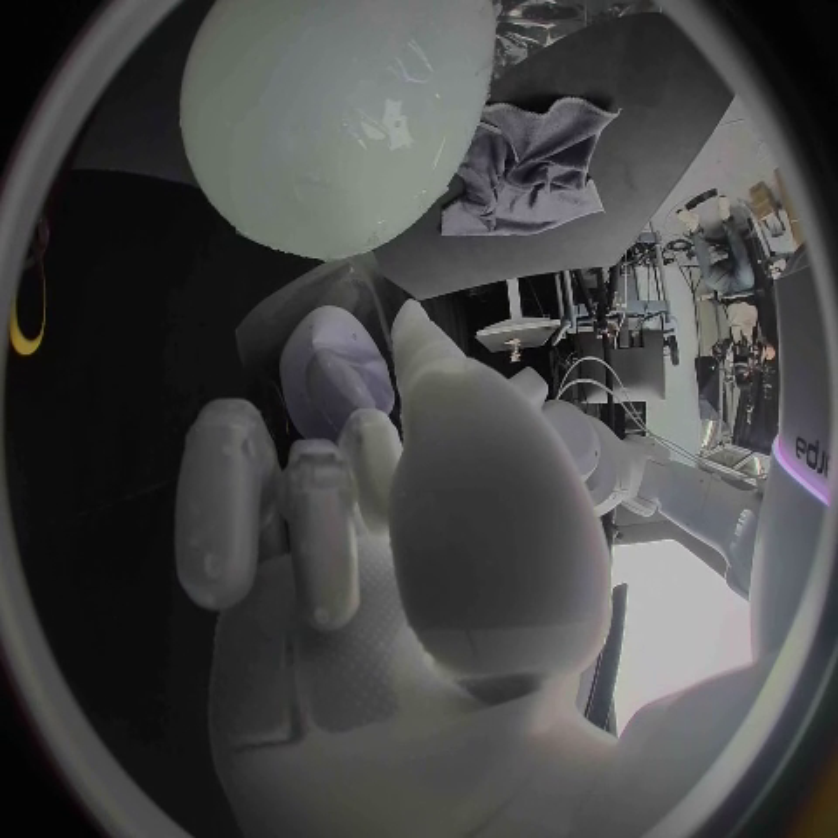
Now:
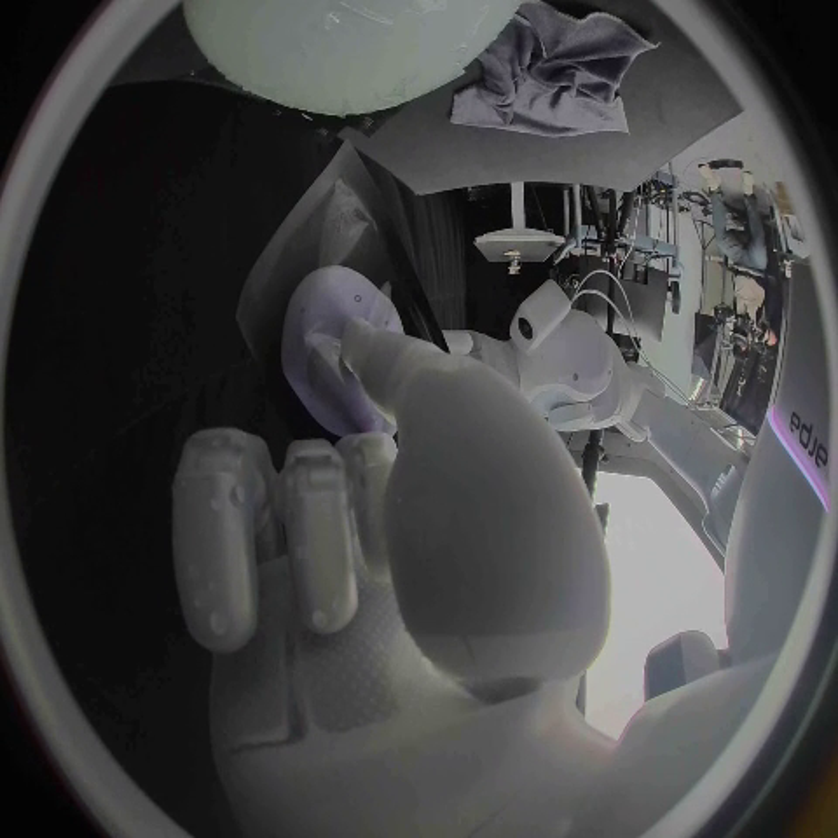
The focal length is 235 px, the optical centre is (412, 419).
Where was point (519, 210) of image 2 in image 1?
[516, 302]
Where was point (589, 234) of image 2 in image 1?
[580, 313]
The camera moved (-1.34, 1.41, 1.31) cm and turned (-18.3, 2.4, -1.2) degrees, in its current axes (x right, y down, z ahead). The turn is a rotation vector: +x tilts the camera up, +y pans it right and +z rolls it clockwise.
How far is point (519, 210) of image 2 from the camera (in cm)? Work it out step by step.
Same point in image 1: (516, 302)
Lens distortion: too large to triangulate
Depth: about 121.2 cm
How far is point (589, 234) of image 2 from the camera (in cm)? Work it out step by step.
Same point in image 1: (580, 313)
Lens distortion: too large to triangulate
Depth: about 87.3 cm
